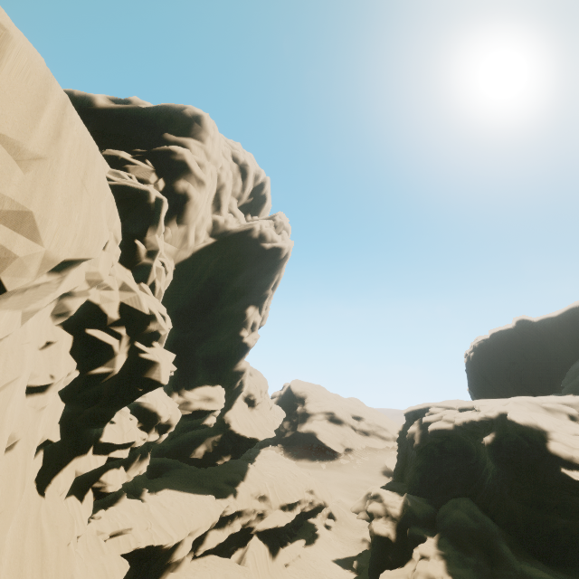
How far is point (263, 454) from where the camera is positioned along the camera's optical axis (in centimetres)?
6006

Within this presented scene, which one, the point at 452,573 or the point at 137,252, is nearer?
the point at 137,252

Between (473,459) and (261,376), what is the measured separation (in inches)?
1215

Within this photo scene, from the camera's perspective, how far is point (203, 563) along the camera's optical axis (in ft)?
84.4

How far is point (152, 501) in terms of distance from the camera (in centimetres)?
2522

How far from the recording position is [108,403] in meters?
12.9

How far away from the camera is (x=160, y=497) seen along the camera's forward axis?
87.1ft

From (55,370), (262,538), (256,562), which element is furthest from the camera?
(262,538)

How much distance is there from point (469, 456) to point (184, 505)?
1190 inches

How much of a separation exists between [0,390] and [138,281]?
11.5 meters

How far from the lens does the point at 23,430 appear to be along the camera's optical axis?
7547mm

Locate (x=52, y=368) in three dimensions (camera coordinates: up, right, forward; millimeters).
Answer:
(-2502, -7505, 9148)

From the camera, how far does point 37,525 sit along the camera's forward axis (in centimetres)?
974

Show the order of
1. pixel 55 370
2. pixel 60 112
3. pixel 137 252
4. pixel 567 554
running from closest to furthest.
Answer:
pixel 60 112, pixel 55 370, pixel 137 252, pixel 567 554

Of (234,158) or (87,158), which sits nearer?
(87,158)

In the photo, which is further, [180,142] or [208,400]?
[208,400]

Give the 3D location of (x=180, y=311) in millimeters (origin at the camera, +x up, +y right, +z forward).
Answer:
(-2176, -10703, 28422)

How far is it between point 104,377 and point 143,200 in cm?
816

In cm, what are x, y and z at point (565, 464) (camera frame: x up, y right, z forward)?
(-1272, 2008, 2103)

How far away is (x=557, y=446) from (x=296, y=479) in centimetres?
3229

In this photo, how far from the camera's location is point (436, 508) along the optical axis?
97.2 feet

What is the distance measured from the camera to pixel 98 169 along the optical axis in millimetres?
8195

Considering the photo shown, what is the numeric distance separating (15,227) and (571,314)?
54.9m
